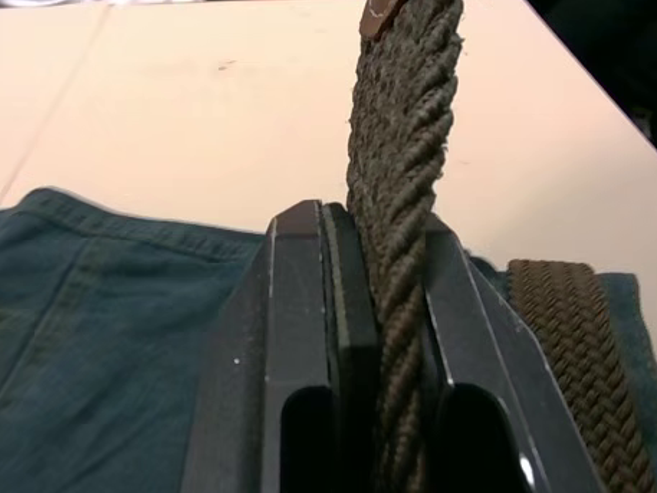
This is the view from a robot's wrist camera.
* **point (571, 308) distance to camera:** 220 mm
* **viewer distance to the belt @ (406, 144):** 68 mm
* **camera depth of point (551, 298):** 226 mm
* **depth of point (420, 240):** 66 mm
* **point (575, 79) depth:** 446 mm
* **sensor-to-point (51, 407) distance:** 222 mm
